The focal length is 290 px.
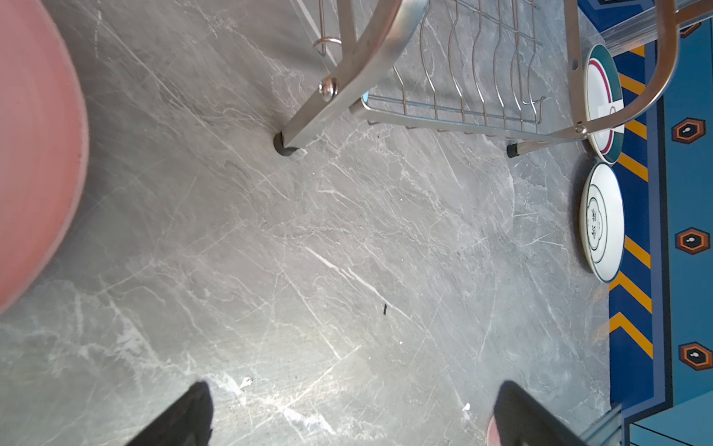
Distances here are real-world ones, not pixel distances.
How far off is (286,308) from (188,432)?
0.13 metres

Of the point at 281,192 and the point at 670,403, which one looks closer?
the point at 281,192

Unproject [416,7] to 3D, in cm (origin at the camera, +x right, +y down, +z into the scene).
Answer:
(2.0, -6.7, 10.0)

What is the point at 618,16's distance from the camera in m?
0.62

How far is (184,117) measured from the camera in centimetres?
17.6

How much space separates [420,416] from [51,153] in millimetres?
319

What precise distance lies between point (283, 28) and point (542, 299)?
44.9cm

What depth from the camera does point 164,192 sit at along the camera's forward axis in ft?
0.55

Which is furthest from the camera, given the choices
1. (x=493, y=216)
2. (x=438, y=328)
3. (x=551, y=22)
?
(x=551, y=22)

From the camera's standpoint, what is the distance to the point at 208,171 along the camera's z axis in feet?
0.60

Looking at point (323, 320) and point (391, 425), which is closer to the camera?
point (323, 320)

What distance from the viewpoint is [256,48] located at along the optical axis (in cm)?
20.3

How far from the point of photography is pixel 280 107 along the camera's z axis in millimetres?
211

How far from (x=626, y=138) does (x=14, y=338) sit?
3.035ft

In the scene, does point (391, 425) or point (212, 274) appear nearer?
point (212, 274)

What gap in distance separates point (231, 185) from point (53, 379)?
0.12m

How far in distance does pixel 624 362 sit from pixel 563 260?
343 millimetres

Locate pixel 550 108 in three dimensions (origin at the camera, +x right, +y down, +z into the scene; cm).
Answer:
(30.2, -16.6, 46.1)

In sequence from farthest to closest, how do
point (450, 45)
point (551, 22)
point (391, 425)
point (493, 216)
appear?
1. point (551, 22)
2. point (493, 216)
3. point (450, 45)
4. point (391, 425)

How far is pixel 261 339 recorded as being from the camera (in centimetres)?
19.5

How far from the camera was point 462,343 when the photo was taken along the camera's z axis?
0.32 m

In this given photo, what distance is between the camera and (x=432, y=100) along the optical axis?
11.98 inches

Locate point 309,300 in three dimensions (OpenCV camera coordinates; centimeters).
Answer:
(-3.5, 5.4, 21.5)
